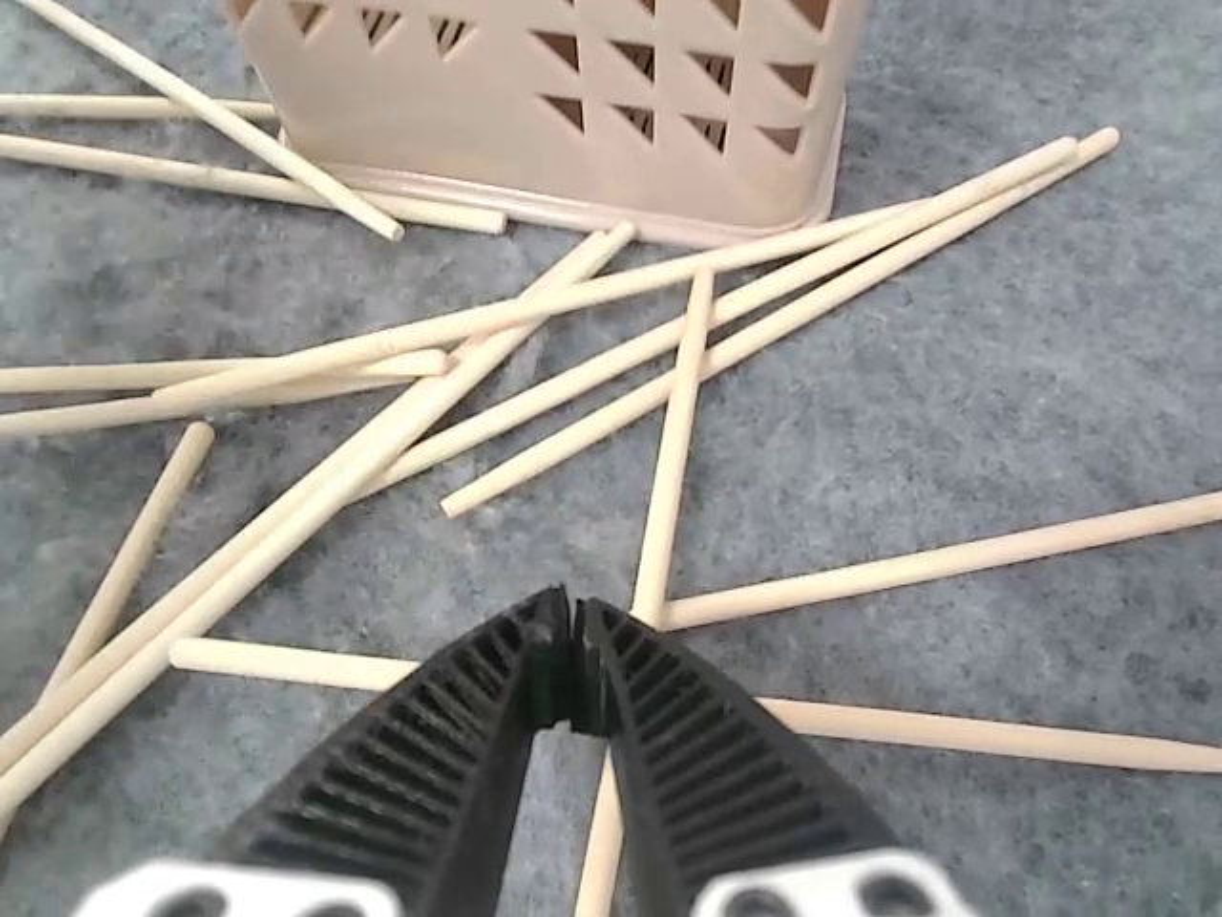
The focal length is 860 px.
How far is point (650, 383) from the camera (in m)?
0.194
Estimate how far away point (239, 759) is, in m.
0.163
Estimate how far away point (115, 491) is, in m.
0.188
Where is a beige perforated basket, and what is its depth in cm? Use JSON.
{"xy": [684, 119], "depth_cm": 18.5}
